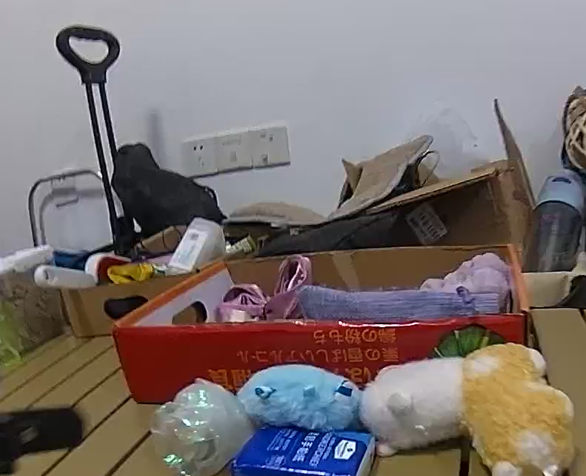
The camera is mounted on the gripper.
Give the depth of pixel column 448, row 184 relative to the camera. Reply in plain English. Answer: The camera is 67.9 centimeters from pixel column 448, row 184.
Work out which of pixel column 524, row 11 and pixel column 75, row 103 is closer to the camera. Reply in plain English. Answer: Looks like pixel column 524, row 11.
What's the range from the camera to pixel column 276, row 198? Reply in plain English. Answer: Maybe 122.7 centimeters.
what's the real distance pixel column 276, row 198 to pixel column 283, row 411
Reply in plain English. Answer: Straight line: 93.0 centimeters.
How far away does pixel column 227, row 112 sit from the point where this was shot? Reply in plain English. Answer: Depth: 122.5 centimeters.
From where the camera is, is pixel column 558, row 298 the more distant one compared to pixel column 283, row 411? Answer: yes
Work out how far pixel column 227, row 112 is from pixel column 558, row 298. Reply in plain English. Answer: It comes to 86.9 centimeters.
